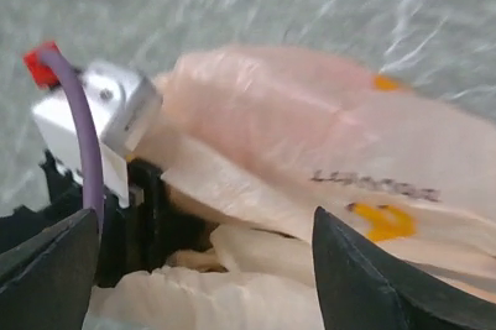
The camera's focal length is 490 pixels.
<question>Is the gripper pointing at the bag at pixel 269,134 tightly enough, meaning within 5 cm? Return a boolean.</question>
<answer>false</answer>
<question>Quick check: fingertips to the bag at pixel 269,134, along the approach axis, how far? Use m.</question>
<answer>0.121</answer>
